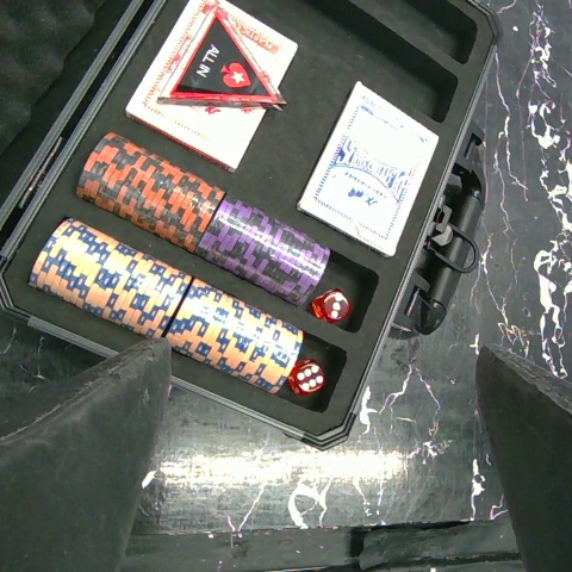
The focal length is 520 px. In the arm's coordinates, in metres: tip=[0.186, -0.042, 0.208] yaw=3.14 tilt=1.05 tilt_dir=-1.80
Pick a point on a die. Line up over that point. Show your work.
Die: at (305, 375)
Going straight down, the gripper lands at: (234, 355)
Offset right in the image ≈ 0.045 m
Offset up in the image ≈ -0.012 m
Image right, in the arm's axes = (cos(yaw), sin(yaw)) = (cos(3.14), sin(3.14)) = (-1.000, 0.002)
Image up, in the arm's axes = (-sin(yaw), cos(yaw)) = (-0.002, -1.000)
Move = offset right * image right + offset up * image up = 0.045 * (-1.000, 0.002) + (-0.012) * (-0.002, -1.000) = (-0.045, 0.012) m
New position = tip + move = (0.186, -0.042) + (-0.045, 0.012) = (0.141, -0.030) m
Distance to move = sqrt((-0.045)^2 + 0.012^2) = 0.047 m
Lined up before the move (within 0.02 m)? 0.047 >= 0.02, so no
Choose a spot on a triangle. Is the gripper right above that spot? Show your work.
Triangle: at (221, 80)
Going straight down, the gripper lands at: (234, 355)
Offset right in the image ≈ -0.012 m
Offset up in the image ≈ 0.151 m
Image right, in the arm's axes = (cos(yaw), sin(yaw)) = (cos(3.14), sin(3.14)) = (-1.000, 0.002)
Image up, in the arm's axes = (-sin(yaw), cos(yaw)) = (-0.002, -1.000)
Move = offset right * image right + offset up * image up = -0.012 * (-1.000, 0.002) + 0.151 * (-0.002, -1.000) = (0.012, -0.151) m
New position = tip + move = (0.186, -0.042) + (0.012, -0.151) = (0.198, -0.193) m
Distance to move = sqrt(0.012^2 + (-0.151)^2) = 0.151 m
Lined up (within 0.02 m)? 0.151 >= 0.02, so no
